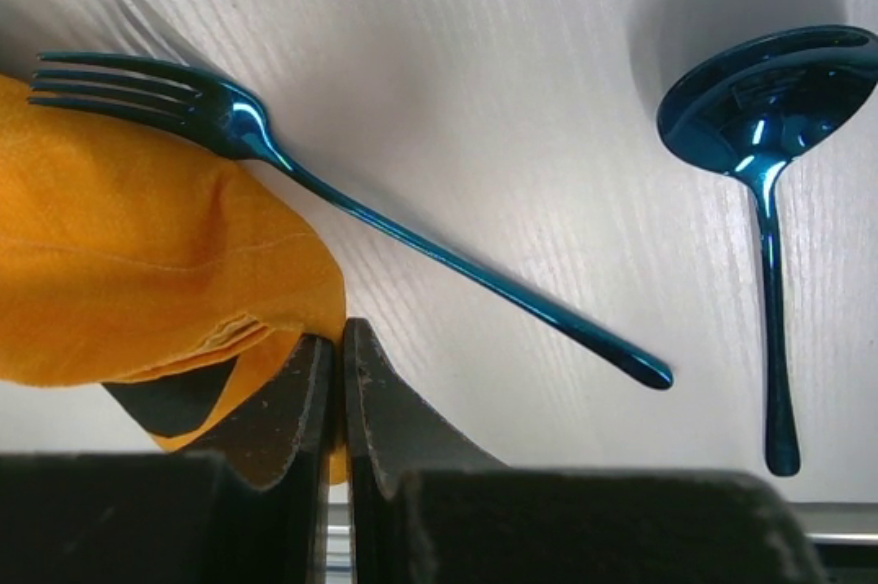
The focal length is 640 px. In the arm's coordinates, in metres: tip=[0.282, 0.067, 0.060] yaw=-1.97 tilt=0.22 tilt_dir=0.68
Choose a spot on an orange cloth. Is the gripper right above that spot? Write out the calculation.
Orange cloth: pixel (23, 243)
Going straight down, the gripper lands at: (374, 196)
Offset right in the image ≈ -0.100 m
Offset up in the image ≈ -0.015 m
Image right, in the arm's axes = (cos(yaw), sin(yaw)) = (cos(-1.97), sin(-1.97)) = (-0.389, -0.921)
Image up, in the arm's axes = (-sin(yaw), cos(yaw)) = (0.921, -0.389)
Move = offset right * image right + offset up * image up = -0.100 * (-0.389, -0.921) + (-0.015) * (0.921, -0.389) = (0.025, 0.098) m
New position = tip + move = (0.282, 0.067) + (0.025, 0.098) = (0.307, 0.165) m
Distance to move = sqrt(0.025^2 + 0.098^2) = 0.101 m
Lined up (within 0.02 m)? 0.101 >= 0.02, so no
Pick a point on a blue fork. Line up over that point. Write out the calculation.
Blue fork: pixel (198, 105)
Going straight down, the gripper lands at: (374, 196)
Offset right in the image ≈ -0.046 m
Offset up in the image ≈ 0.027 m
Image right, in the arm's axes = (cos(yaw), sin(yaw)) = (cos(-1.97), sin(-1.97)) = (-0.389, -0.921)
Image up, in the arm's axes = (-sin(yaw), cos(yaw)) = (0.921, -0.389)
Move = offset right * image right + offset up * image up = -0.046 * (-0.389, -0.921) + 0.027 * (0.921, -0.389) = (0.043, 0.032) m
New position = tip + move = (0.282, 0.067) + (0.043, 0.032) = (0.325, 0.099) m
Distance to move = sqrt(0.043^2 + 0.032^2) = 0.054 m
Lined up before the move (within 0.02 m)? 0.054 >= 0.02, so no
